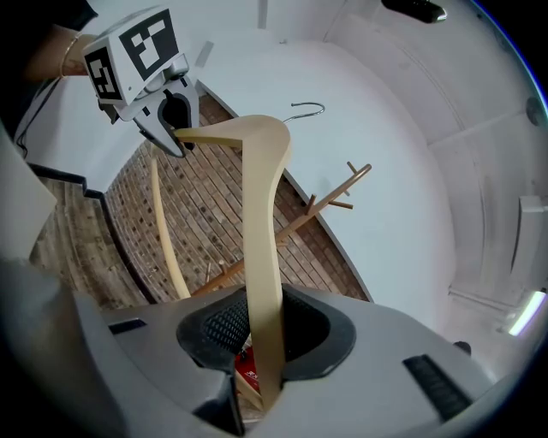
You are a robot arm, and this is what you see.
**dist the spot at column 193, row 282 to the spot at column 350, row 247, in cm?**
101.6 cm

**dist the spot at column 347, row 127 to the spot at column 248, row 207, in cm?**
97.1 cm

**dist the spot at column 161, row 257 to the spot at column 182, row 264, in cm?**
19.2 cm

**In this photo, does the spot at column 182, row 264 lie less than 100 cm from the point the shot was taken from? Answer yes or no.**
yes

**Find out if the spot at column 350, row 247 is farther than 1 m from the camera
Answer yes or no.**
no

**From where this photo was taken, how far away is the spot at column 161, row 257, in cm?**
72.2 cm

